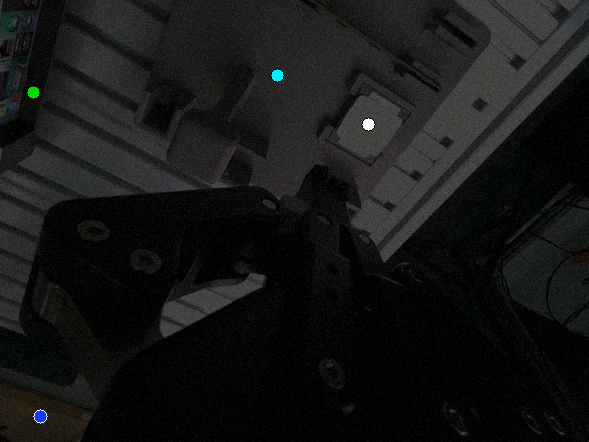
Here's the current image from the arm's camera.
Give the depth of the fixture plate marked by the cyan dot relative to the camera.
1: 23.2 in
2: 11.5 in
2
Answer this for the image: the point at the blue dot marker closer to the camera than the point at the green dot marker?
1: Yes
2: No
2
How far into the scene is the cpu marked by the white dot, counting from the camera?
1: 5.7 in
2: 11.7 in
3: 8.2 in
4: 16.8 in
2
